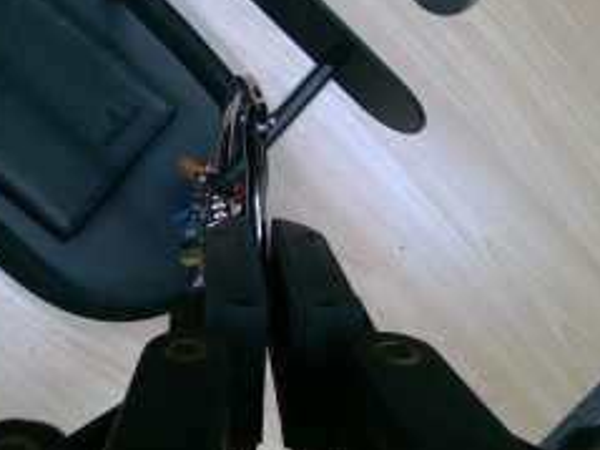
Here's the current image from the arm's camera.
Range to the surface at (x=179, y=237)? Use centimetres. The surface at (x=179, y=237) is at a depth of 30.3 cm.
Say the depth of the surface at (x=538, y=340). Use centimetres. The camera sees the surface at (x=538, y=340) at a depth of 36.3 cm.
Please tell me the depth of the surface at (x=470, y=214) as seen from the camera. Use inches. The surface at (x=470, y=214) lies at roughly 13.6 in from the camera.
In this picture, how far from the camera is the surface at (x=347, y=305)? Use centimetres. From where the picture was taken, the surface at (x=347, y=305) is about 8.0 cm away.
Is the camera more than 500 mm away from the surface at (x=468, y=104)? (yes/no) no
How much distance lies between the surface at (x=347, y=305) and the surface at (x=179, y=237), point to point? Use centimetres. The surface at (x=347, y=305) and the surface at (x=179, y=237) are 23.5 cm apart.
